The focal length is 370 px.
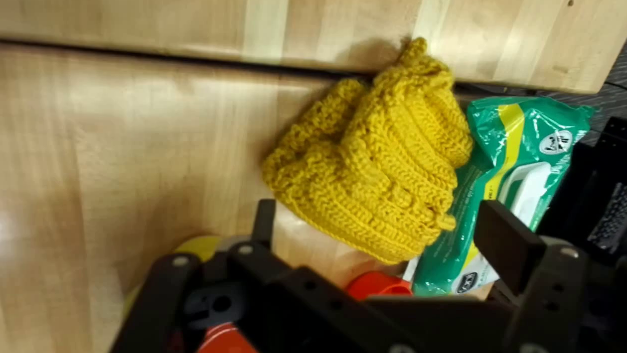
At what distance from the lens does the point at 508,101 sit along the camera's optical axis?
1.061 ft

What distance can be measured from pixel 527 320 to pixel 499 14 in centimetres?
31.5

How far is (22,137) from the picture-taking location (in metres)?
0.21

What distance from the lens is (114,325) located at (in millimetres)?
298

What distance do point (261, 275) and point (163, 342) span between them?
0.099 ft

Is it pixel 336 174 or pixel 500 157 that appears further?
pixel 500 157

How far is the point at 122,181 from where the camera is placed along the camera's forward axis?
0.806ft

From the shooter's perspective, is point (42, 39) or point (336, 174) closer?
point (42, 39)

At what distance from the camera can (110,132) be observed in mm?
228

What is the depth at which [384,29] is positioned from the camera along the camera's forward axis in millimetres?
278

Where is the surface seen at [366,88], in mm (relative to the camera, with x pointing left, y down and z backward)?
(-40, -66, -277)

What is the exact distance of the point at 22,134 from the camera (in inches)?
8.23

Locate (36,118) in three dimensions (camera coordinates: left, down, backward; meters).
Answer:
(0.157, -0.033, -0.208)

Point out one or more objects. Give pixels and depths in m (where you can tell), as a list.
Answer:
- lid (226, 345)
- bowl (201, 246): 0.266 m
- green wipes pack (512, 156): 0.336 m
- yellow knit cloth (376, 161)
- red cup (373, 284): 0.371 m

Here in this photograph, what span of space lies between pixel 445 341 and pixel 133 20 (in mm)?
220

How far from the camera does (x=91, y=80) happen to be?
0.21 meters

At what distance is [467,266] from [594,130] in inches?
39.05

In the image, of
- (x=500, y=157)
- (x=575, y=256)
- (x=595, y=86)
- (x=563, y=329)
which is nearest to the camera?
(x=563, y=329)
